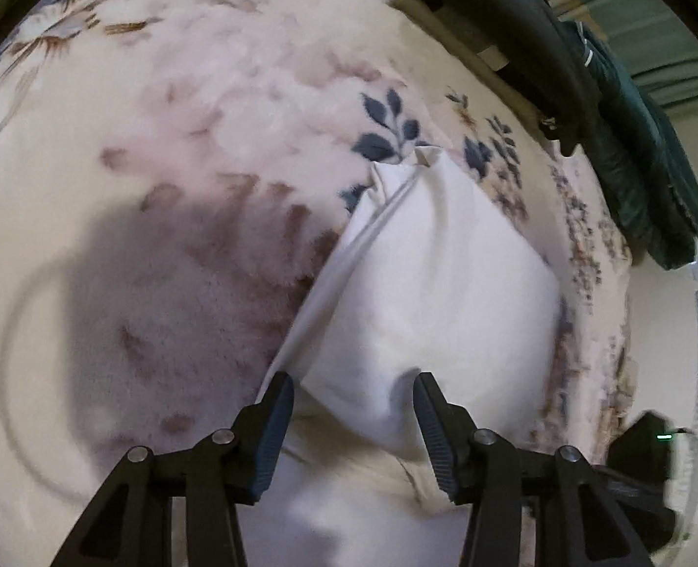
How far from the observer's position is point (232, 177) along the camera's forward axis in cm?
12.0

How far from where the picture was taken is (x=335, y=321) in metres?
0.123

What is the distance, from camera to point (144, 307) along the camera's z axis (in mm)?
94

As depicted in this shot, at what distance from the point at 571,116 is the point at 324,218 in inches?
14.02

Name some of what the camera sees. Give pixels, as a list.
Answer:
- small green light [665, 437]

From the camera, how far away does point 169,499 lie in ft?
0.188

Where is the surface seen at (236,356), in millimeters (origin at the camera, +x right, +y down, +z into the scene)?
(-45, 29, 111)

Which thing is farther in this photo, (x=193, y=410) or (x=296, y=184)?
(x=296, y=184)

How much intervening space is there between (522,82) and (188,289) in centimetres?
41.7

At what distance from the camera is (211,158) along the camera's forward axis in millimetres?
115

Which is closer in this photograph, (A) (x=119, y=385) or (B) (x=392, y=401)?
(A) (x=119, y=385)

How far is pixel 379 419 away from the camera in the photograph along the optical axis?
12.1 centimetres

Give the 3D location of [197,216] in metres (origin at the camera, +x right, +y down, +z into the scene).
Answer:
(-0.062, -0.028, 0.110)

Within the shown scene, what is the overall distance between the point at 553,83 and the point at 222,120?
347 millimetres

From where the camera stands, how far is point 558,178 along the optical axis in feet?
1.141

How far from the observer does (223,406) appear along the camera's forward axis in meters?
0.104

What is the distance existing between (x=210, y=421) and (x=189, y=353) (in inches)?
1.12

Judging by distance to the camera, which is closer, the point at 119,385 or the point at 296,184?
the point at 119,385
